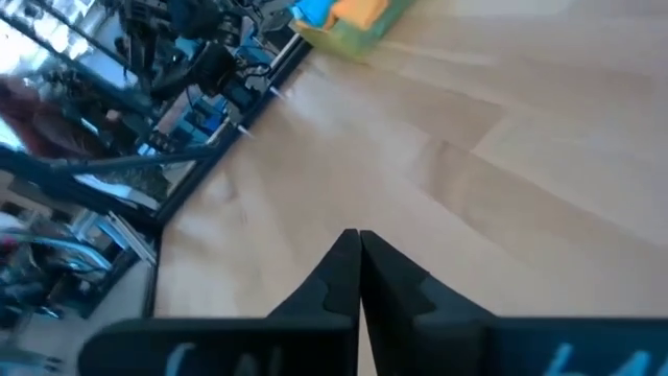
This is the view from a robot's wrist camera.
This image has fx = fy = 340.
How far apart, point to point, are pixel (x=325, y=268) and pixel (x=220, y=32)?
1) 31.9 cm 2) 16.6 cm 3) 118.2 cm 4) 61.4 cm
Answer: 4
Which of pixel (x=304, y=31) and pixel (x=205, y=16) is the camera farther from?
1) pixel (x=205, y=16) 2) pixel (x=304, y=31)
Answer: 2
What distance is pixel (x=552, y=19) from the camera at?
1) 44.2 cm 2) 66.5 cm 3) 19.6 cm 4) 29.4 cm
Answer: 4
